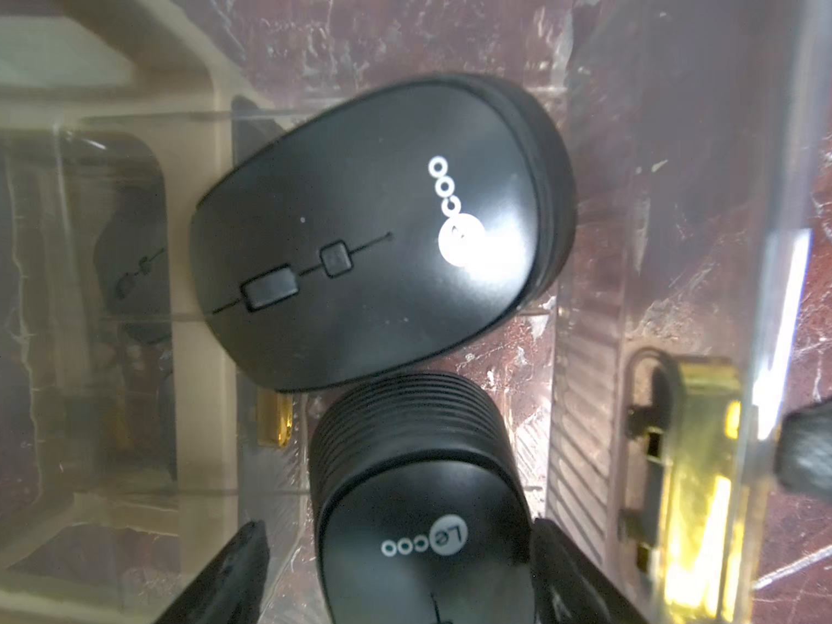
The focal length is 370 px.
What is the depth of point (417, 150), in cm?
8.0
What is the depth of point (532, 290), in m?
0.086
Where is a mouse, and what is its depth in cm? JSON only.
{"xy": [420, 510], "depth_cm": 9.0}
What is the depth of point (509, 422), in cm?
19.7
